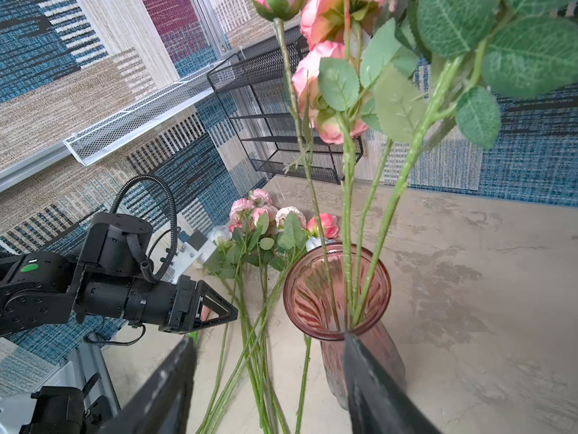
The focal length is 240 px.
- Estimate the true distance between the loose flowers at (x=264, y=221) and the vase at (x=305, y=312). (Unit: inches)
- 14.9 in.
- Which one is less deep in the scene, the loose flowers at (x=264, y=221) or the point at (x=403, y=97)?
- The point at (x=403, y=97).
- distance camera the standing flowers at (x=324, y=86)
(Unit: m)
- 0.194 m.
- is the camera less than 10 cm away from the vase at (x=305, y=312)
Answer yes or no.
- No.
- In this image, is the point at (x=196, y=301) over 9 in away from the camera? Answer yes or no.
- Yes.
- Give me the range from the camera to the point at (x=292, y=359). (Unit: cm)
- 41.2 cm.
